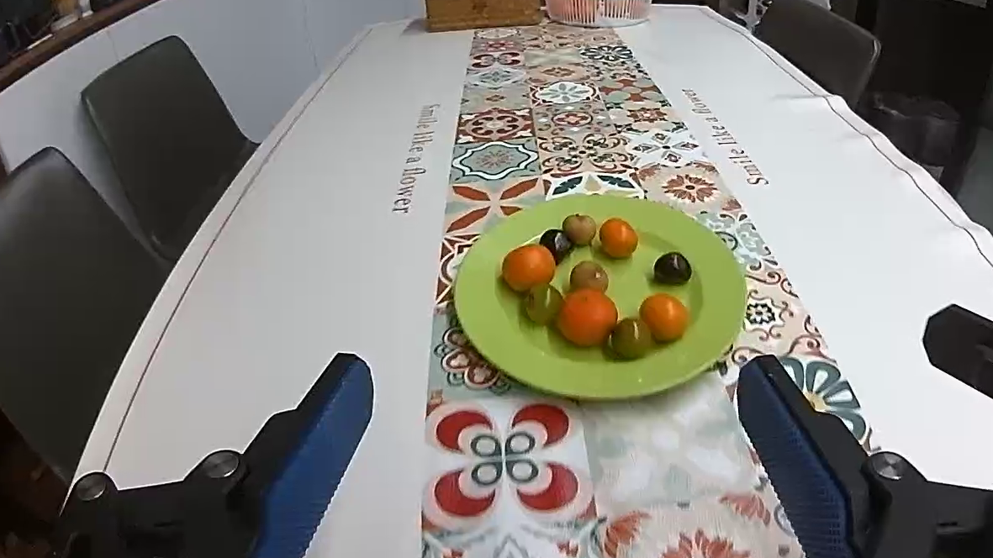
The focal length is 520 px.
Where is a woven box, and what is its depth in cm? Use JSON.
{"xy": [493, 0], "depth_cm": 104.1}
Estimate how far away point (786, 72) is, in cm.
82.0
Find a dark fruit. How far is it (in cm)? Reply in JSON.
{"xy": [670, 270], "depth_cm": 38.8}
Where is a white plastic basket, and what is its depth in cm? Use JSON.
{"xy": [614, 0], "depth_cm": 101.4}
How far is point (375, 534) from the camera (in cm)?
24.1
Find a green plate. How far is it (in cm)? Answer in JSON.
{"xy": [530, 353], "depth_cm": 33.7}
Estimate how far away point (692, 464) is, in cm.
27.6
